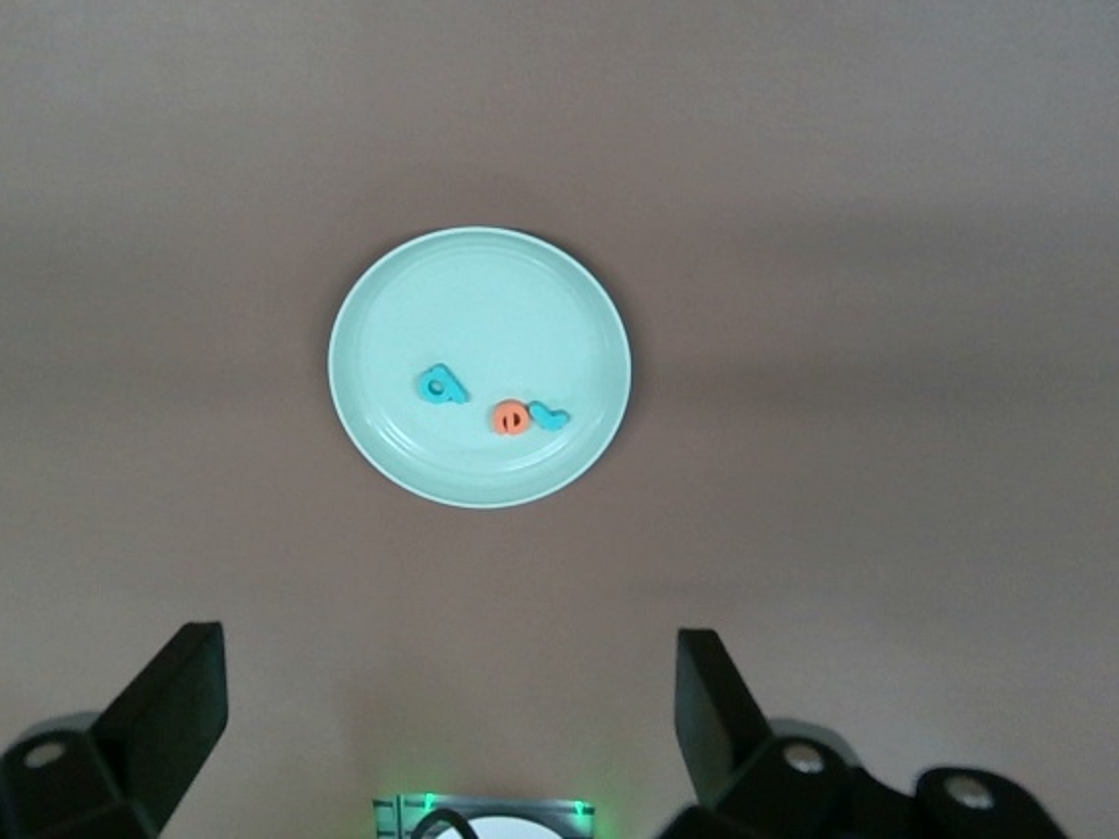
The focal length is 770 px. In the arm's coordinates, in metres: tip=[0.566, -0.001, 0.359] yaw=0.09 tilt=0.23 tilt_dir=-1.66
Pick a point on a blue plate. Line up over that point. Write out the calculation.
Blue plate: at (489, 304)
Going straight down, the gripper lands at: (508, 274)
Offset right in the picture ≈ -0.013 m
Offset up in the picture ≈ -0.021 m
Picture right, in the arm's axes = (cos(yaw), sin(yaw)) = (cos(0.09), sin(0.09)) = (0.996, 0.090)
Picture up, in the arm's axes = (-sin(yaw), cos(yaw)) = (-0.090, 0.996)
Move = offset right × picture right + offset up × picture up = -0.013 × (0.996, 0.090) + (-0.021) × (-0.090, 0.996) = (-0.011, -0.022) m
Target = tip + move = (0.566, -0.001) + (-0.011, -0.022) = (0.555, -0.023) m
Distance to move = √((-0.011)² + (-0.022)²) = 0.025 m
Lined up to begin with (within 0.02 m)? 0.025 ≥ 0.02, so no
